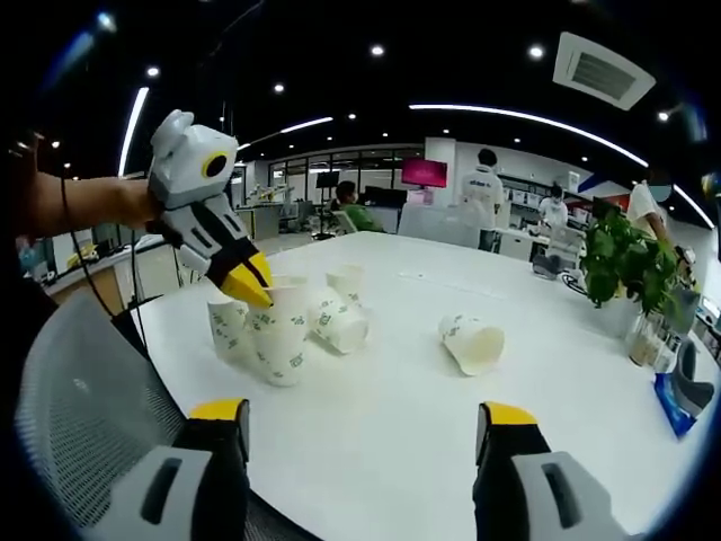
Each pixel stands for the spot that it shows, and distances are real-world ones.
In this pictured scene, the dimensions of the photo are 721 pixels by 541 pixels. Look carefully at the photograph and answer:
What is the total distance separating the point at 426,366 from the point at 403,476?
0.534ft

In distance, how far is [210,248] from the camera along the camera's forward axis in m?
0.172

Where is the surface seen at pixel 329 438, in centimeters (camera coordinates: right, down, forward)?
(-3.0, 14.2, 19.5)

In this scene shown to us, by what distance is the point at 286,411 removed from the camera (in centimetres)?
22.1

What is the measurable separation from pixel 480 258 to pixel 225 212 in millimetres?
970

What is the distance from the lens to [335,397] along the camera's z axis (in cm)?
24.9

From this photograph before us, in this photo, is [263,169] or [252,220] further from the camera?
[263,169]

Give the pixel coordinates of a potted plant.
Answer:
(623, 265)

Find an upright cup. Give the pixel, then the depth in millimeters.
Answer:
(225, 327), 275 millimeters

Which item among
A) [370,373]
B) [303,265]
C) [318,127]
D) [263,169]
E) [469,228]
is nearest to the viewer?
[370,373]

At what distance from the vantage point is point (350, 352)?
0.328 metres

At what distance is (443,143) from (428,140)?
353 mm

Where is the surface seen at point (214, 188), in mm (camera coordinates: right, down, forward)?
(-143, -100, 183)

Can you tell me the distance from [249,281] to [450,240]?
1.147 metres

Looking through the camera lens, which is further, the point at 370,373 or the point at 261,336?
the point at 370,373

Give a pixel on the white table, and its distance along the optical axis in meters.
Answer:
(428,428), 0.207 meters

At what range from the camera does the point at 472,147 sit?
13.771 feet

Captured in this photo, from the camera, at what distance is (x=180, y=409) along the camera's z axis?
0.624 feet

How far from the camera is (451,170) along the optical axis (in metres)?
4.469

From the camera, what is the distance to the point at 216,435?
62 mm
